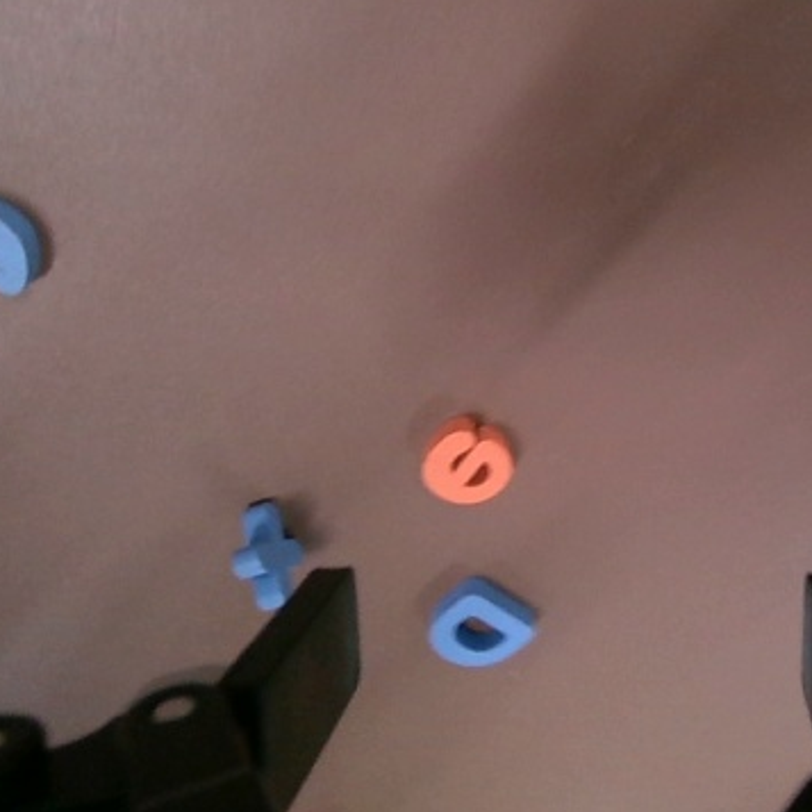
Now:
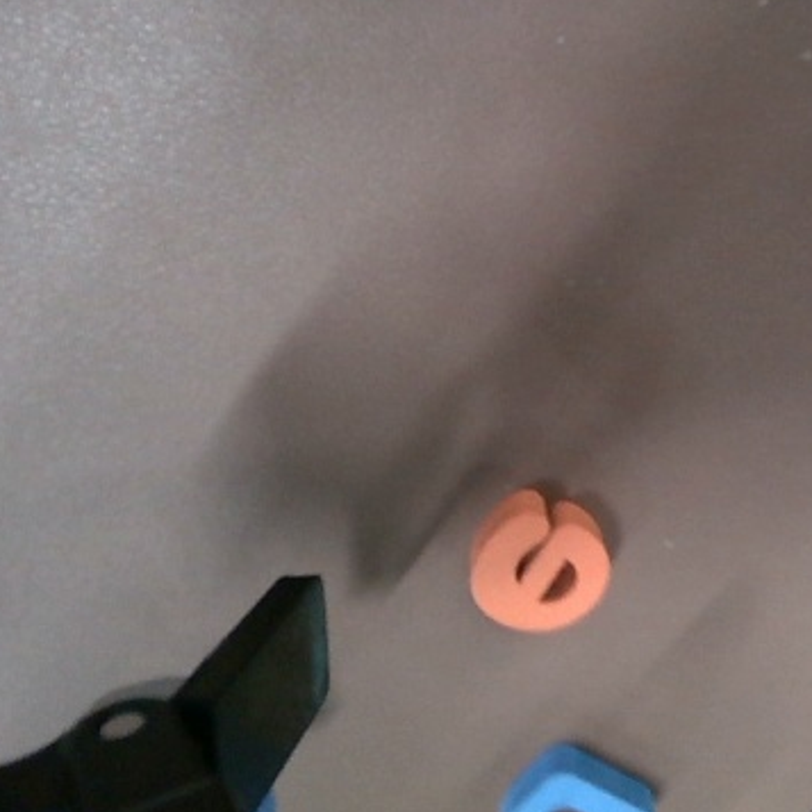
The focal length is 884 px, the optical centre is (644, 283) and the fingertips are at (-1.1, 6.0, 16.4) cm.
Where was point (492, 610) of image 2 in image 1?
[433, 488]
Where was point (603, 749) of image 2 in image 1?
[502, 581]
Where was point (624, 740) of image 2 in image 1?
[517, 575]
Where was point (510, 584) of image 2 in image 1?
[446, 473]
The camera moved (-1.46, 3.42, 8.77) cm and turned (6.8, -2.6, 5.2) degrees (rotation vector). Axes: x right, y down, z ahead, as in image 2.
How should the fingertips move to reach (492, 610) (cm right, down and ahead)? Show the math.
Same point in image 1: (433, 488)
Lens distortion: small
Corrected for the turn = (433, 488) rotated by (-6.8, 2.6, -5.2) degrees = (493, 617)
Disparity in y = 617 − 610 = 7 px, too small to triangulate
Estimated depth ≈ 16.4 cm
Right of the camera = (x − centre x) × depth ÷ focal length = (492 − 644) × 16.4 ÷ 884 = -2.8 cm
Down from the camera = (y − centre y) × depth ÷ focal length = (610 − 283) × 16.4 ÷ 884 = 6.1 cm
From the fingertips = (right, down, depth) − fingertips = (-2.8, 6.1, 16.4) − (-1.1, 6.0, 16.4) = (-1.7, 0.1, 0.0) cm
If I closed now, would that point be between the fingertips? yes
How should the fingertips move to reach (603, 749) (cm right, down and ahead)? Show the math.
Same point in image 1: (502, 581)
Lens distortion: small, but the parallax is too slight for a reliable depth
Estimated depth ≈ 19.1 cm
Right of the camera = (x − centre x) × depth ÷ focal length = (603 − 644) × 19.1 ÷ 884 = -0.9 cm
Down from the camera = (y − centre y) × depth ÷ focal length = (749 − 283) × 19.1 ÷ 884 = 10.1 cm
From the fingertips = (right, down, depth) − fingertips = (-0.9, 10.1, 19.1) − (-1.1, 6.0, 16.4) = (0.2, 4.1, 2.7) cm
If I closed now, would that point be between the fingertips? no
